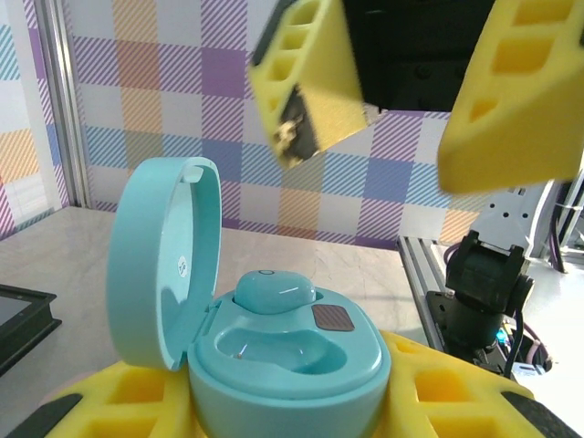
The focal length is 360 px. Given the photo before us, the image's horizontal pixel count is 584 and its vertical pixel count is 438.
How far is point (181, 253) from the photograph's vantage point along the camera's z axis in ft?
0.287

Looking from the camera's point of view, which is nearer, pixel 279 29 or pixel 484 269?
pixel 279 29

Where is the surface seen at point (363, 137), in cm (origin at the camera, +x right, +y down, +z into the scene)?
(15.2, -16.4, 70.9)

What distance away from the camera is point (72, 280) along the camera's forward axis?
53.3 cm

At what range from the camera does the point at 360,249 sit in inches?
27.64

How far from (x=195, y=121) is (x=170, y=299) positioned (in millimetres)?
726

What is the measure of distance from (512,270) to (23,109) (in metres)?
0.841

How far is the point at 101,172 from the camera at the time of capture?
0.821m

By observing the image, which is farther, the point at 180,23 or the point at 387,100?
the point at 180,23

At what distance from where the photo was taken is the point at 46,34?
0.685 metres

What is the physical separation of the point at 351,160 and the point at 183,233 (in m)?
0.673

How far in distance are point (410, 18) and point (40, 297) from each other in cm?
48.1

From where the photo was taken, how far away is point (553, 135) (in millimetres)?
76

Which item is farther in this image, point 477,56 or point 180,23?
point 180,23

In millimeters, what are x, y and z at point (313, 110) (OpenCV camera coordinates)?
(9, -37, 120)

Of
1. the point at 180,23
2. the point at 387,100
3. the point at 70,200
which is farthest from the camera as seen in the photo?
the point at 70,200

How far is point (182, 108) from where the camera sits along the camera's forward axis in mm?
739

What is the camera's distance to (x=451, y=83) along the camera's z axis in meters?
0.144

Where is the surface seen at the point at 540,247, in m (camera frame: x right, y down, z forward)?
(0.511, 0.056, 0.714)

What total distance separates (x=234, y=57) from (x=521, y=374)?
2.251 feet

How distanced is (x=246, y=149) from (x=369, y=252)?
0.327m

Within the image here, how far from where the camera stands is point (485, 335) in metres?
0.442

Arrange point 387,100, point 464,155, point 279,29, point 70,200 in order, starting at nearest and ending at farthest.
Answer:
point 464,155 < point 279,29 < point 387,100 < point 70,200
